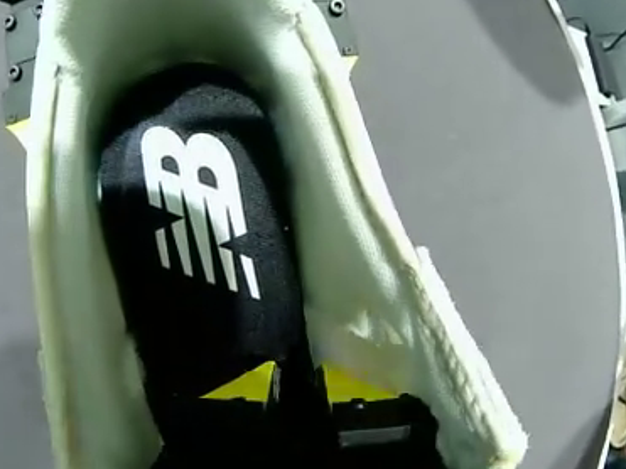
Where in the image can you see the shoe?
[370, 270]

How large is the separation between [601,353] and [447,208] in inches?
9.53

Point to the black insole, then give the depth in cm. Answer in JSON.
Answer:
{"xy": [201, 238], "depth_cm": 10.9}

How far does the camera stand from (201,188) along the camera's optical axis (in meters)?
0.107

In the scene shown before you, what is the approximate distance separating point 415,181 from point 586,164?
0.194m

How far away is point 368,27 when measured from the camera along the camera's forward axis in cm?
17.7

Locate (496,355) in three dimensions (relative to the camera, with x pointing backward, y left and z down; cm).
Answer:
(-19.4, -11.5, 7.6)

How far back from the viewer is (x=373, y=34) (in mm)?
178

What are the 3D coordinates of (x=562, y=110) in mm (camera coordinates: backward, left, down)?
(-231, -207, -103)

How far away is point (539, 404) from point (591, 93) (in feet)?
0.972

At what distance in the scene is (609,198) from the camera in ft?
0.824

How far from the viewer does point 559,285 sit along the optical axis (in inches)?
8.52

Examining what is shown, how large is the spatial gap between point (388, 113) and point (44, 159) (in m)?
0.161

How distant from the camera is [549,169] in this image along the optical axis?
0.714 ft

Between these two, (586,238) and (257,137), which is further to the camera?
(586,238)

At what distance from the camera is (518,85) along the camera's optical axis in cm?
21.3

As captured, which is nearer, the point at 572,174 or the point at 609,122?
the point at 572,174

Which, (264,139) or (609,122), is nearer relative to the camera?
(264,139)

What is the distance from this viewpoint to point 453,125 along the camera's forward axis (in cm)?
19.0
